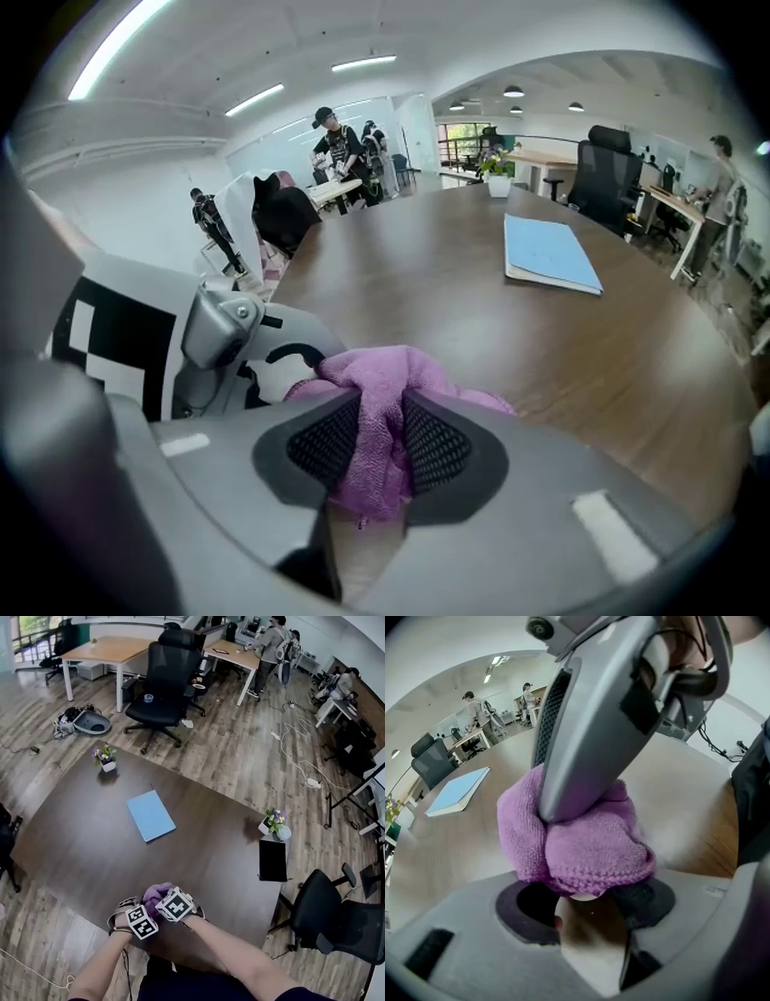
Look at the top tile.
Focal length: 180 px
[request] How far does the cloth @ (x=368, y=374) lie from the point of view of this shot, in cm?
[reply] Looks like 10.1 centimetres.
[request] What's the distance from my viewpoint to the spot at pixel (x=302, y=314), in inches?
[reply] 4.6 inches from the camera.
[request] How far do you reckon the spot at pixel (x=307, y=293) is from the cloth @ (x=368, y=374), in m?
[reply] Around 0.257 metres.
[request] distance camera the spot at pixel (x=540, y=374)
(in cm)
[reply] It's about 13.5 centimetres away.
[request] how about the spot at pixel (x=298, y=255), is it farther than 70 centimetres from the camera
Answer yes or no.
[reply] No.
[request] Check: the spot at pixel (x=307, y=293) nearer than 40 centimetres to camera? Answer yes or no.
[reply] Yes.
